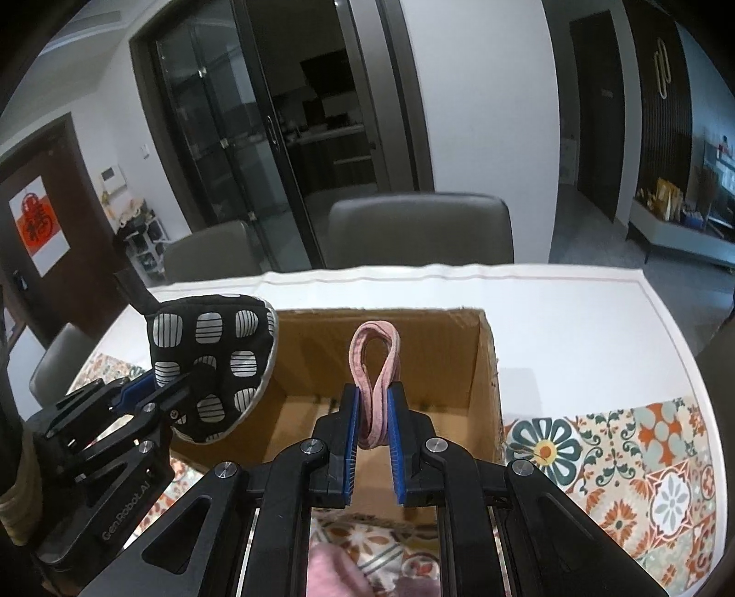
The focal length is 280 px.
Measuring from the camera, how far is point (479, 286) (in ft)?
1.44

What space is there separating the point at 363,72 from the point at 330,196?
2.04 m

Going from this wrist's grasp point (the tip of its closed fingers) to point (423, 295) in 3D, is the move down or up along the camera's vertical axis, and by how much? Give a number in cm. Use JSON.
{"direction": "up", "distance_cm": 7.0}

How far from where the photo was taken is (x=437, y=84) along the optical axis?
0.81m

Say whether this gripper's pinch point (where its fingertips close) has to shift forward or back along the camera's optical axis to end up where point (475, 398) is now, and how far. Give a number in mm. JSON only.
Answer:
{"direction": "forward", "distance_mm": 98}

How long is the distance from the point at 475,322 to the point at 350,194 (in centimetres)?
301.1

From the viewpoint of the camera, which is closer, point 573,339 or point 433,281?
point 573,339

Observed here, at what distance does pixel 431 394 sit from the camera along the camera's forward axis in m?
0.27

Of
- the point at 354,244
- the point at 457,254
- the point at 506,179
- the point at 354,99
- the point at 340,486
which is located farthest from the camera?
the point at 354,99

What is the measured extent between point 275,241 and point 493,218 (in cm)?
153.5

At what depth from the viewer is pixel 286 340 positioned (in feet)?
0.83

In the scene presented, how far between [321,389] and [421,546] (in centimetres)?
20.0

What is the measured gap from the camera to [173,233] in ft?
5.25

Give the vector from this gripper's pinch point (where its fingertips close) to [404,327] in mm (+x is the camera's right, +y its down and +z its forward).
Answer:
(24, -28, 84)

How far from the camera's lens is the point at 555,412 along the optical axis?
0.846 feet

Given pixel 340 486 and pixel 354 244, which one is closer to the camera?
pixel 340 486

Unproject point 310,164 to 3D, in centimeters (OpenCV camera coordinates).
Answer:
(-73.0, -181.2, 298.4)

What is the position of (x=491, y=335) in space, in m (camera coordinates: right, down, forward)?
(0.078, 0.012, 0.173)

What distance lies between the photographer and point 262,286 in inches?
22.25

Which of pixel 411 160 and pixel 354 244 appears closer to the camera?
pixel 354 244

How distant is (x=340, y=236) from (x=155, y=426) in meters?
0.51

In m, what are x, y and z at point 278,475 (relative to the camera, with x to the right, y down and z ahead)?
(-0.025, 0.043, 0.065)

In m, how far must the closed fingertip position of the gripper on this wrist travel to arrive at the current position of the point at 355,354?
0.02

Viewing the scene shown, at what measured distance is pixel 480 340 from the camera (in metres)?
0.20

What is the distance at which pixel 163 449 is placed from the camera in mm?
82

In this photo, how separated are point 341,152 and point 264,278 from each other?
285.9 centimetres

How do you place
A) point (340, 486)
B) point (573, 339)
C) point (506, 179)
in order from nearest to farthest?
point (340, 486) → point (573, 339) → point (506, 179)
